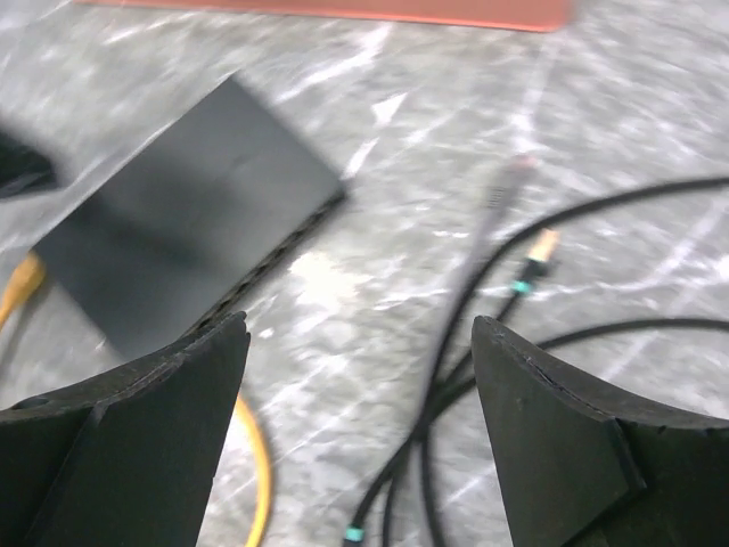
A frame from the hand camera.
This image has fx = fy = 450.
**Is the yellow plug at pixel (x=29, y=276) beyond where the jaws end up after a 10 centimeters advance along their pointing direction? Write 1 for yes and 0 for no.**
0

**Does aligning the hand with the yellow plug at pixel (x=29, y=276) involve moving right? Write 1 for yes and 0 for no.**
0

